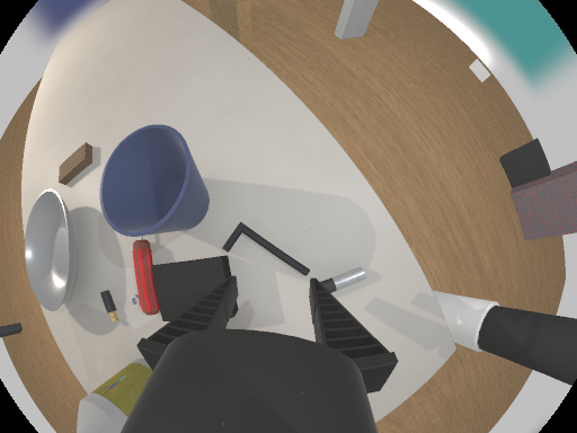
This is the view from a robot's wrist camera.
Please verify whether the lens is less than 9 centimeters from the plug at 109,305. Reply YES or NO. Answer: NO.
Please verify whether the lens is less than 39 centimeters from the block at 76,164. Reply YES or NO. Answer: YES.
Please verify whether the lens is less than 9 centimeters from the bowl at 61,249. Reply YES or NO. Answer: NO.
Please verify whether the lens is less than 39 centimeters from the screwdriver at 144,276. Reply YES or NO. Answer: YES.
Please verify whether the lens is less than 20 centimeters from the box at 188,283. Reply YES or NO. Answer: YES.
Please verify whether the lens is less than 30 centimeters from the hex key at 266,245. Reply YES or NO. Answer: YES.
